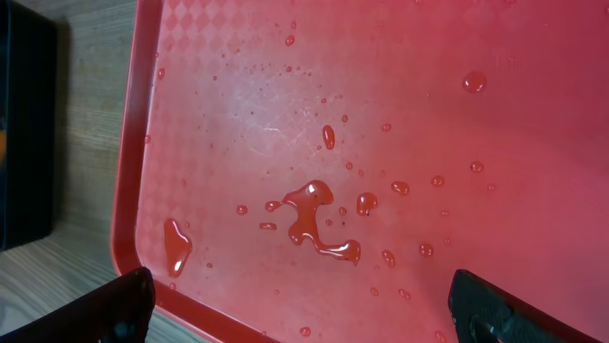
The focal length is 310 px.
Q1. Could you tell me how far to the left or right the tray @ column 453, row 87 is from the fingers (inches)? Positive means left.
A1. -3

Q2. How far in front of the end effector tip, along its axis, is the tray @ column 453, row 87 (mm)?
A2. 103

